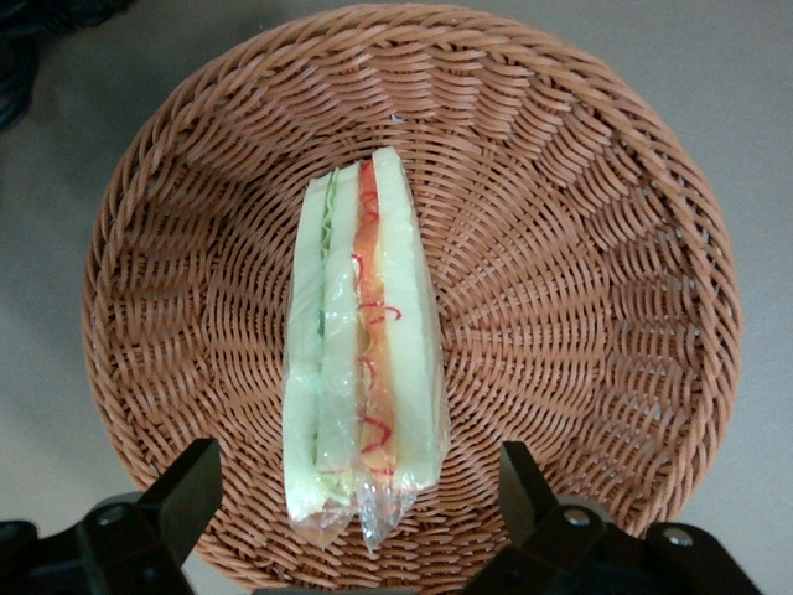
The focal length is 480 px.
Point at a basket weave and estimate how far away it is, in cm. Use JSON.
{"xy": [576, 242], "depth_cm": 23.6}
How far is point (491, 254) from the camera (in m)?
0.236
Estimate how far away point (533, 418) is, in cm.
25.3
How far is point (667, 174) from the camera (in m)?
0.185
